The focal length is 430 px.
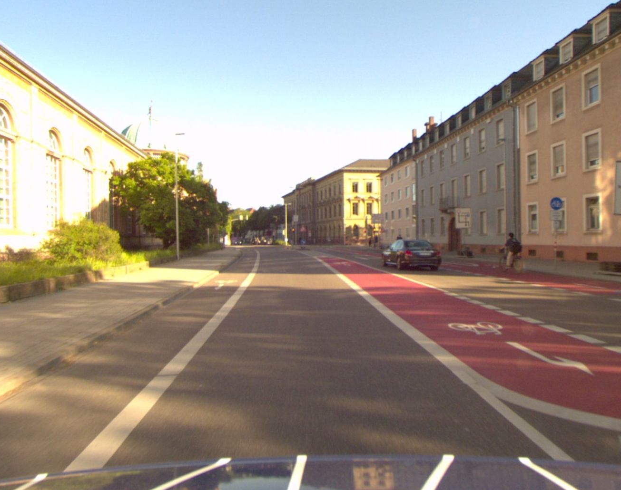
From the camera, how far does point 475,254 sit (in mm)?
35955

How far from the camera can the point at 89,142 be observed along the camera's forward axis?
28809 millimetres

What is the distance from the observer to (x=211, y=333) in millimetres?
7779

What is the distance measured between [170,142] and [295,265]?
57.1 meters

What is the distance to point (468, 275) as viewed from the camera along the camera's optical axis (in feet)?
57.6

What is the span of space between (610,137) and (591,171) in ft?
6.58

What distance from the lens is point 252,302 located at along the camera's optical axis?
11241 mm

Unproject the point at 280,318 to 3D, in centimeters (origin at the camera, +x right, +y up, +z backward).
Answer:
(-64, -151, -895)

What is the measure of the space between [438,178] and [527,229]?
16.9 metres

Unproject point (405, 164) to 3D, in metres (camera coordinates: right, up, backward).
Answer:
(12.37, 10.65, -57.11)

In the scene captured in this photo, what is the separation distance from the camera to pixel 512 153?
31492mm

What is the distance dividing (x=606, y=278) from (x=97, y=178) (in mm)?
30081

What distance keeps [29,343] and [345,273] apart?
13671 mm

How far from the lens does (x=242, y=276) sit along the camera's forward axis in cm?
1875

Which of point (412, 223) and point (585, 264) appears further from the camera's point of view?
point (412, 223)

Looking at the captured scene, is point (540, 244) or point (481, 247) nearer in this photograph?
point (540, 244)

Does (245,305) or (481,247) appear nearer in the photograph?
(245,305)

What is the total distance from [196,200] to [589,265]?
26683 mm

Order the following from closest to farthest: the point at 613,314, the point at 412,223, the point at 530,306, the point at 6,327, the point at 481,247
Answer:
the point at 6,327 → the point at 613,314 → the point at 530,306 → the point at 481,247 → the point at 412,223

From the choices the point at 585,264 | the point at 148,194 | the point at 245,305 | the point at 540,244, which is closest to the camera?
the point at 245,305

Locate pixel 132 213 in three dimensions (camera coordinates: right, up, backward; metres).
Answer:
(-16.54, 2.93, -39.79)

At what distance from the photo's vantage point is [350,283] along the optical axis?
49.8 feet

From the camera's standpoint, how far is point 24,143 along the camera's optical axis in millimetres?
20870
